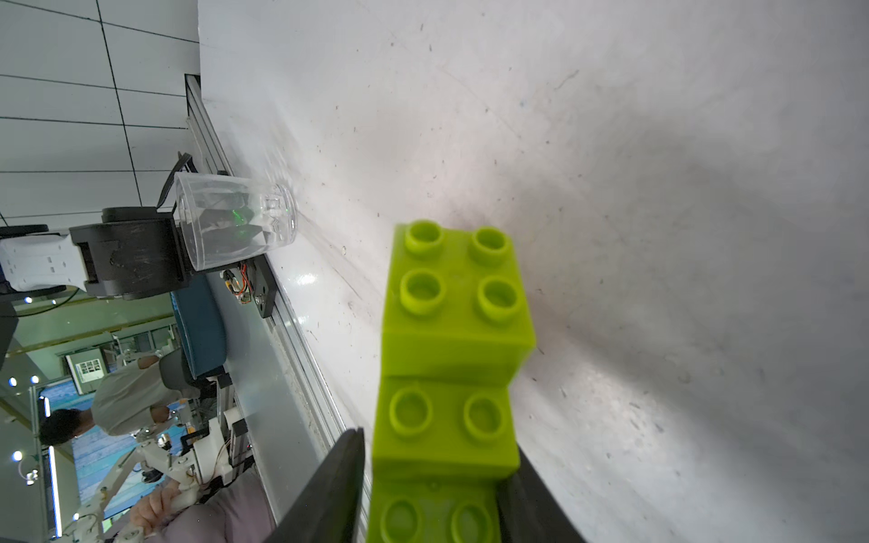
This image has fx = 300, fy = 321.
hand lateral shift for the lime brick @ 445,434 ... Right 0.4 centimetres
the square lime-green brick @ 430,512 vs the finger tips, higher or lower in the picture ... Lower
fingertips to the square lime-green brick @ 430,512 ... 2.6 centimetres
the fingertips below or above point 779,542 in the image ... Above
